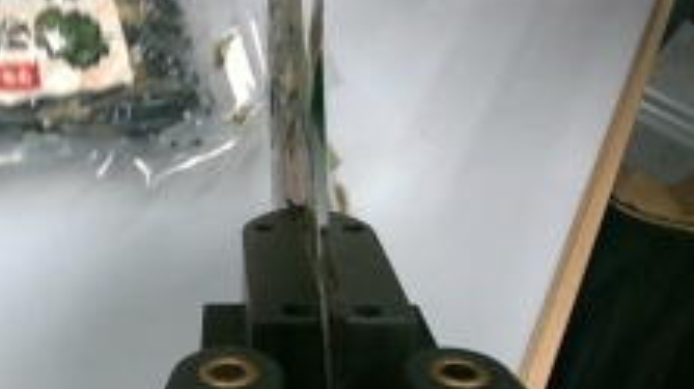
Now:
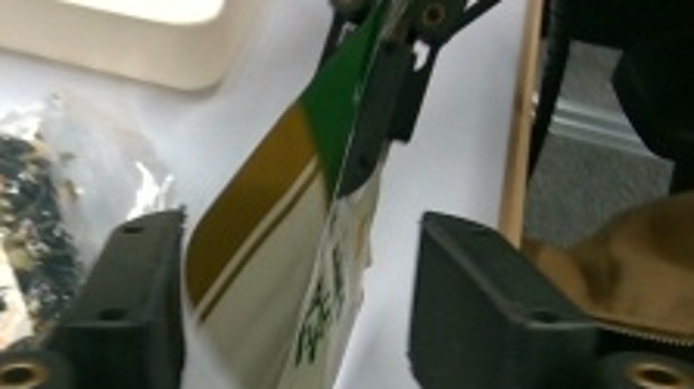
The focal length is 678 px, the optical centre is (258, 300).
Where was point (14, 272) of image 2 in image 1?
[122, 25]
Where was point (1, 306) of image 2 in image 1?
[104, 51]
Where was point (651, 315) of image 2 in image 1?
out of view
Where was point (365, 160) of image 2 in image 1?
moved
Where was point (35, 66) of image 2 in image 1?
out of view
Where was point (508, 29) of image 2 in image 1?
out of view
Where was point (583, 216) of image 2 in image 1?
hidden
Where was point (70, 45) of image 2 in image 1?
out of view
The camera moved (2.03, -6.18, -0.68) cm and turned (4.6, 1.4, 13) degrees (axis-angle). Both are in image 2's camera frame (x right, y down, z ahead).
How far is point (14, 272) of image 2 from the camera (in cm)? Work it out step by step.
In image 1: (122, 25)
Lens distortion: small
With the camera's turn undone = (122, 25) rotated by (-4.6, -1.4, -13) degrees = (57, 123)
Disparity in y = 123 - 272 = -149 px
Pixels from centre = 123 - 300 = -177 px
Depth = (focal length * move down - pixels from centre * move ahead) / disparity = (678 * (-6.18) - (-177) * (-0.68)) / (-149) = (-4190.04 - 120.36) / (-149) = -4310.4 / (-149) = 28.9 cm
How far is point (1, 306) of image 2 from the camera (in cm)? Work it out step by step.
In image 1: (104, 51)
Lens distortion: small
With the camera's turn undone = (104, 51) rotated by (-4.6, -1.4, -13) degrees = (45, 151)
Disparity in y = 151 - 306 = -155 px
Pixels from centre = 151 - 300 = -149 px
Depth = (focal length * move down - pixels from centre * move ahead) / disparity = (678 * (-6.18) - (-149) * (-0.68)) / (-155) = (-4190.04 - 101.32) / (-155) = -4291.36 / (-155) = 27.7 cm
